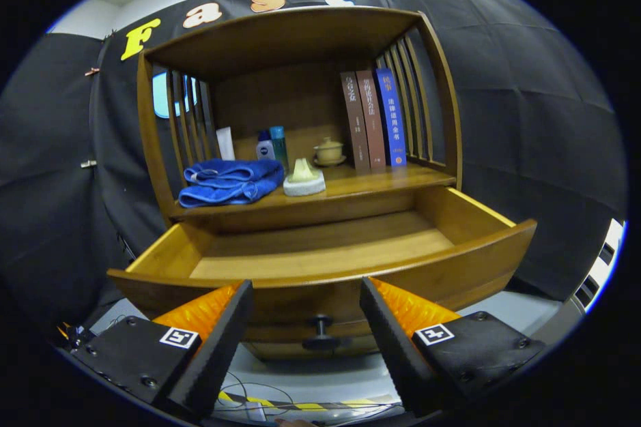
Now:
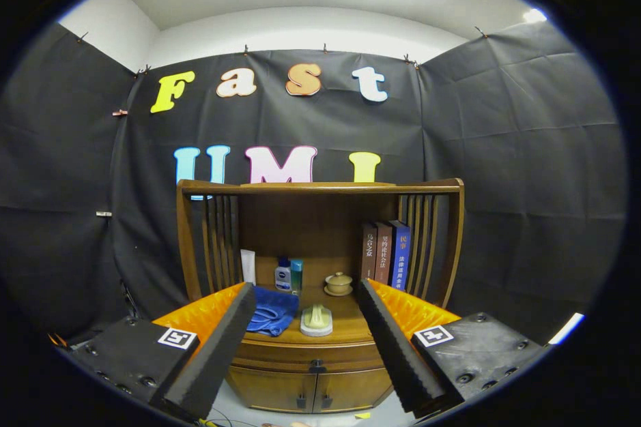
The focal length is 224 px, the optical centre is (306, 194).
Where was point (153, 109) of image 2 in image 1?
[123, 57]
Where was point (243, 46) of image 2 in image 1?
out of view
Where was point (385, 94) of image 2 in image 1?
[351, 2]
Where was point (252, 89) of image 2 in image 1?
[218, 15]
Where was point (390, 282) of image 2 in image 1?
[386, 132]
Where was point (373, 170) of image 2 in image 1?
hidden
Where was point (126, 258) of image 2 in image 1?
[117, 204]
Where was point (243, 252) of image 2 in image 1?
[219, 133]
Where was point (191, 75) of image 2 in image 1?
[157, 21]
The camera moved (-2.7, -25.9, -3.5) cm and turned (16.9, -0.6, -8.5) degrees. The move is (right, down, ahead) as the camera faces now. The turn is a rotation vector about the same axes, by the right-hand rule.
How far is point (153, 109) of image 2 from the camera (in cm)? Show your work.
Same point in image 1: (123, 57)
Lens distortion: too large to triangulate
Depth ≈ 102.3 cm
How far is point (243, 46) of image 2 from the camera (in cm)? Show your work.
Same point in image 1: out of view, so can't triangulate
Depth ≈ 113.1 cm
